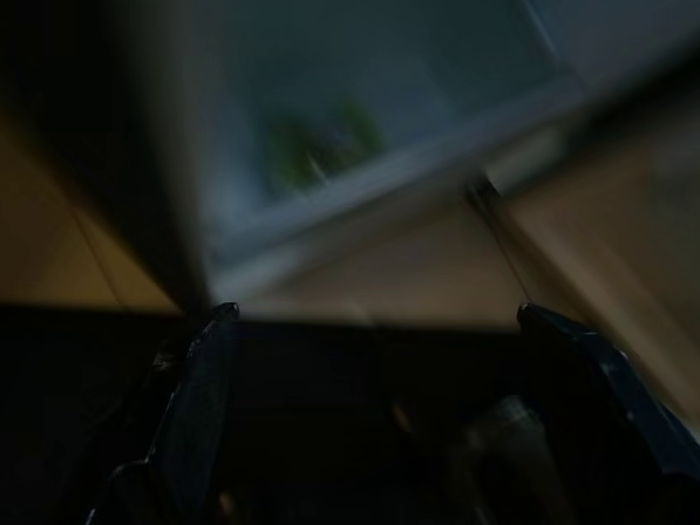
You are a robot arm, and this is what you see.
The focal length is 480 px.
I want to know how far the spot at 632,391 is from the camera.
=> 74 mm or so.
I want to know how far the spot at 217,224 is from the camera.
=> 405 mm or so.
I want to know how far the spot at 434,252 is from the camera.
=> 780 mm or so.
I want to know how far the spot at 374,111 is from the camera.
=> 590 mm or so.
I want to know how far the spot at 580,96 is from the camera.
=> 513 mm or so.
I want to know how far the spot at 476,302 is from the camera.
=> 778 mm or so.
